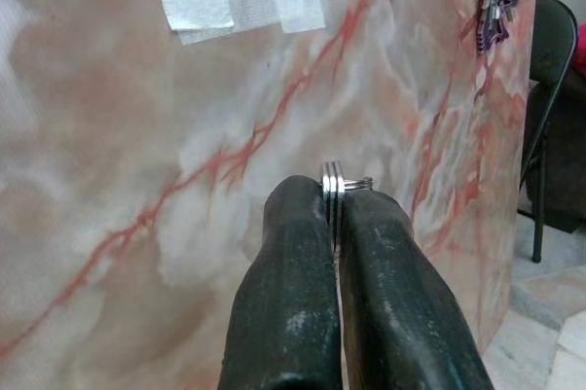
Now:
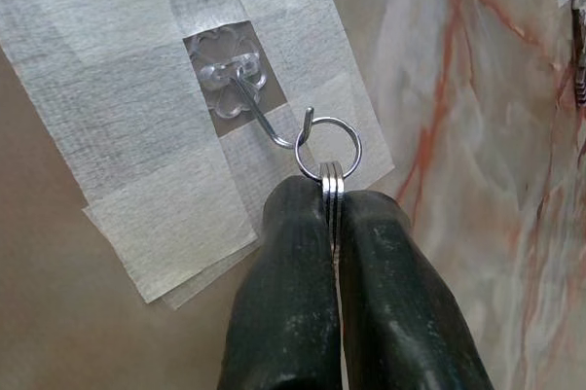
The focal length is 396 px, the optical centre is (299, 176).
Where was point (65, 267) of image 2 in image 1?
out of view
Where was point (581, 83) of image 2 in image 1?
[481, 33]
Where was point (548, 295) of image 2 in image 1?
[438, 192]
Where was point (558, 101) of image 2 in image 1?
[460, 41]
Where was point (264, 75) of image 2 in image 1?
out of view
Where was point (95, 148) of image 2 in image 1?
out of view
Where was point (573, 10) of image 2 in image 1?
out of view
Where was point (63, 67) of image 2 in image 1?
out of view
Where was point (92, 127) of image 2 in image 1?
out of view
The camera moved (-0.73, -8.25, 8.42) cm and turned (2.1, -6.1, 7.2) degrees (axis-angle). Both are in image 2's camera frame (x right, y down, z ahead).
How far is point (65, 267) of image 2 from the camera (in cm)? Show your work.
In image 1: out of view, so can't triangulate
Depth by eye ≈ 8.7 cm
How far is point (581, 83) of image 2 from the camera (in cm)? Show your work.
In image 1: (481, 33)
Lens distortion: small
Without the rotation = (481, 33) rotated by (-2.1, 6.1, -7.2) degrees = (512, 17)
Parallax in x = 512 − 581 = -69 px
Pixels from centre = 512 − 299 = 213 px
Depth = (focal length × move right − pixels from centre × move ahead) / parallax = (396 × (-0.73) − 213 × 8.42) / (-69) = (-289.08 − 1793.46) / (-69) = -2082.54 / (-69) = 30.2 cm
